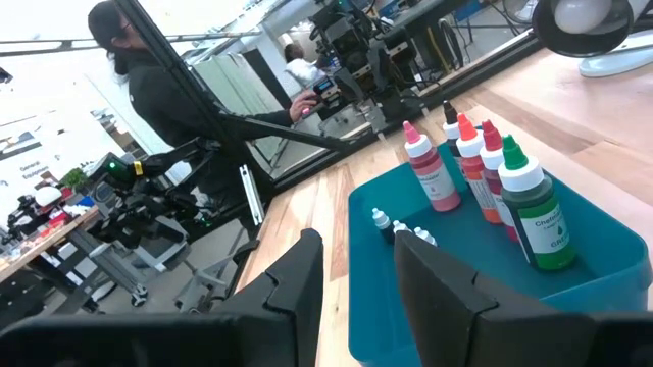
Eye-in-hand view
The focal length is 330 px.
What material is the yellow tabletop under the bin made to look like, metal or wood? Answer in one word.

Wood

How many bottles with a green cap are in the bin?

There is one bottle with a green cap.

For this image, is the camera closer to the green bottle seen at (539,220) or not, when compared with the spot at (438,112)? (Y/N)

Y.

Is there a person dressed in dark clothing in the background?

Yes, a person in dark clothing is standing in the background.

